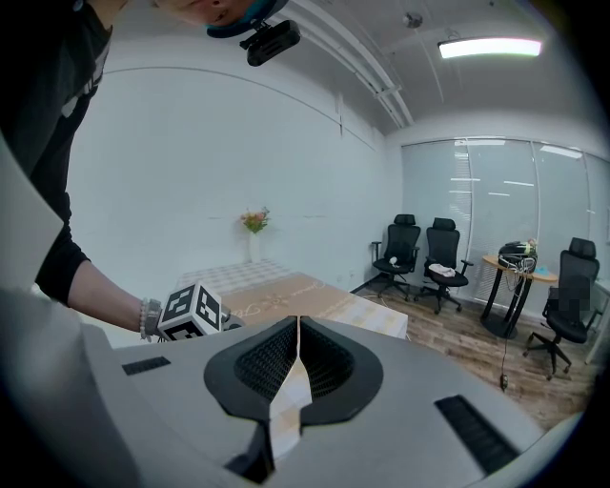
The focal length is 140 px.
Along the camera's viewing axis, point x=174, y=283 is 26 inches out.
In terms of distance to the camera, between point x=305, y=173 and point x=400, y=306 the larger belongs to point x=400, y=306.
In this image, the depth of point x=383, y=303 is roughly 64 inches.
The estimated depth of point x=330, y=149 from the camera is 49 inches.
